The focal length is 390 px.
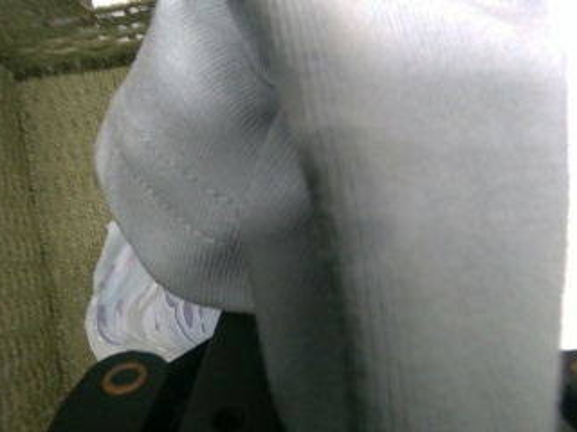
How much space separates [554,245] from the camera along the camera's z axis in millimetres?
59

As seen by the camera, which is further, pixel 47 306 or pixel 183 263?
pixel 47 306

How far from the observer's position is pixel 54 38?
301 millimetres

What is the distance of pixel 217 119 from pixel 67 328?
1.066ft

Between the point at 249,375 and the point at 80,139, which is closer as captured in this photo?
the point at 249,375

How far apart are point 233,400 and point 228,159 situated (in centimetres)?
4.4

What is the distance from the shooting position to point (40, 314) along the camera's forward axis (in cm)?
30.3

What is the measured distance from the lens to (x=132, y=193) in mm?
90

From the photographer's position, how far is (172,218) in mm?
86

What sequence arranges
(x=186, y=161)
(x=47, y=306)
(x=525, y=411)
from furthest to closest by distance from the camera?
(x=47, y=306) > (x=186, y=161) > (x=525, y=411)

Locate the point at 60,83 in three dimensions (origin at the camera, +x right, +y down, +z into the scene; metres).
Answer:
(-0.199, -0.116, 0.334)

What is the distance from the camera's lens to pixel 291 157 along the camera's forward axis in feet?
0.21

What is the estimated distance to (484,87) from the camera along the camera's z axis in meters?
0.06

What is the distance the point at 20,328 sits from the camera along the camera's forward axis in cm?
27.4

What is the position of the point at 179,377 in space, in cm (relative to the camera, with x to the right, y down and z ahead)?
(-2.2, 3.2, 7.6)

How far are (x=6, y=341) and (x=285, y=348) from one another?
277 millimetres

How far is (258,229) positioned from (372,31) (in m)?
0.04

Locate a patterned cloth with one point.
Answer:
(132, 312)
